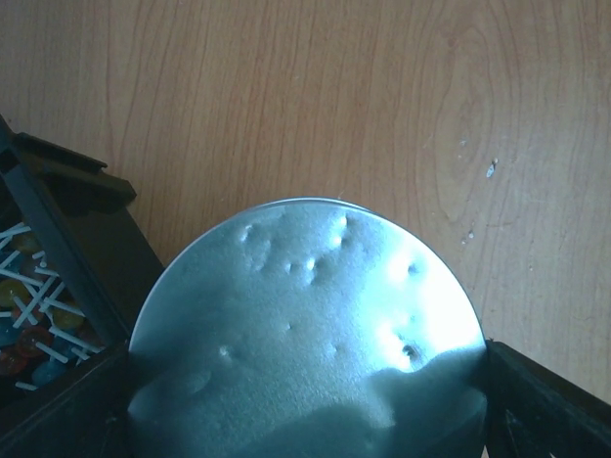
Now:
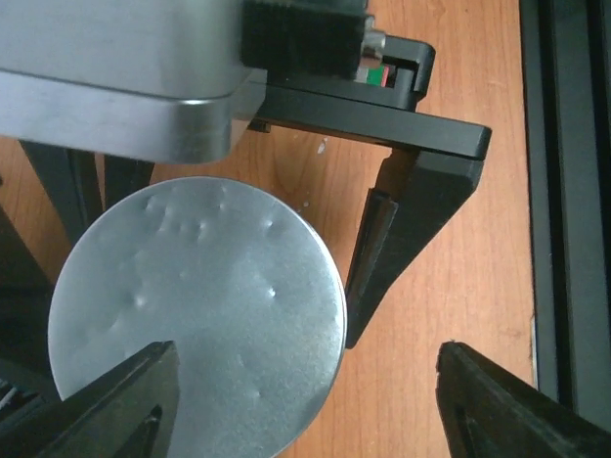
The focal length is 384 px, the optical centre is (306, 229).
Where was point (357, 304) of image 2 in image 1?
moved
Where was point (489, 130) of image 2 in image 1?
moved
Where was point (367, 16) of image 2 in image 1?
moved
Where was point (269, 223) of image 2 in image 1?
moved
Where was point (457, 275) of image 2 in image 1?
out of view
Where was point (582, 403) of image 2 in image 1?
out of view
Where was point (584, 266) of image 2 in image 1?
out of view
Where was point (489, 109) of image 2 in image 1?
out of view
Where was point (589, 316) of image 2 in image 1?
out of view
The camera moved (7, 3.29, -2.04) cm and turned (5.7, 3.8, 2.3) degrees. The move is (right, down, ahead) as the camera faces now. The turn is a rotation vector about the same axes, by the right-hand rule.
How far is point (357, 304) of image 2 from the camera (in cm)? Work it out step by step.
Match in image 1: it moved, so can't triangulate
Depth by eye: about 13.1 cm
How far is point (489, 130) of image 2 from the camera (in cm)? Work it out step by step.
Match in image 1: it moved, so can't triangulate
Depth by eye: about 10.2 cm
